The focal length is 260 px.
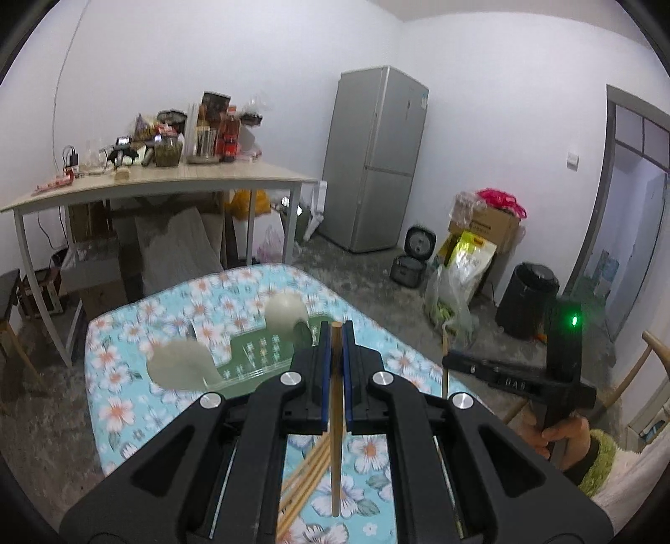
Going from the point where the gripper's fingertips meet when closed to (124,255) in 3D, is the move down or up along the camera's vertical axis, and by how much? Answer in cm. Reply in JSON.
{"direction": "up", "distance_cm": 9.0}

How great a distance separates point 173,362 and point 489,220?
187.2cm

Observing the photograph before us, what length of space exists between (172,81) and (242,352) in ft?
6.86

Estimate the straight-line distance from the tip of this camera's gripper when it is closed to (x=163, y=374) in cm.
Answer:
18.1

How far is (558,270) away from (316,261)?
1925 millimetres

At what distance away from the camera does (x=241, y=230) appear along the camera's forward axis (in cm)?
164.2

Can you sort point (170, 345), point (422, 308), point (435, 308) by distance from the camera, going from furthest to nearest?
point (422, 308)
point (435, 308)
point (170, 345)

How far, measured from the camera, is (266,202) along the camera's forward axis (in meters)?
1.85

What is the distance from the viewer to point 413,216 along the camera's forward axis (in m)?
2.42

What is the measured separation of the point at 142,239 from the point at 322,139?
1.88 meters

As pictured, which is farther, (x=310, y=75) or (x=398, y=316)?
(x=310, y=75)

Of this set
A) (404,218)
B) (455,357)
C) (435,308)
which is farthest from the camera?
(404,218)

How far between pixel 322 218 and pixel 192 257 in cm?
132.2

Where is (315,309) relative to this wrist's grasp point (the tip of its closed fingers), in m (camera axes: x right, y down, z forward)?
(-0.046, 0.062, 0.433)

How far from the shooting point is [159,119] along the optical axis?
1207 millimetres

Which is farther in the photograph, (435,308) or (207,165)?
(435,308)

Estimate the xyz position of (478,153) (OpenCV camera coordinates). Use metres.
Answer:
(1.186, -0.947, 1.777)

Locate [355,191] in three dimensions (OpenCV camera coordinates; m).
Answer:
(0.157, -0.629, 2.080)

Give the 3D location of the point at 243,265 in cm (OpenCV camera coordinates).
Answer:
(-62.4, -0.9, 165.1)

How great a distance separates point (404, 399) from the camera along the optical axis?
6.7 centimetres

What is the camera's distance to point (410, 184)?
7.579 ft

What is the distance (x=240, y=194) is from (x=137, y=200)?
2.517 feet

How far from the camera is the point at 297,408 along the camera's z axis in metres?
0.07

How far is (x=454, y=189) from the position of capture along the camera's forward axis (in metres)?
2.04

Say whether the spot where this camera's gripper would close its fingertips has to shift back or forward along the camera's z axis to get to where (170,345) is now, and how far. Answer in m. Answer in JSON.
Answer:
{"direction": "forward", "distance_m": 0.053}

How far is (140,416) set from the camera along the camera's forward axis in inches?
9.35

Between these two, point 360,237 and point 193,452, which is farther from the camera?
point 360,237
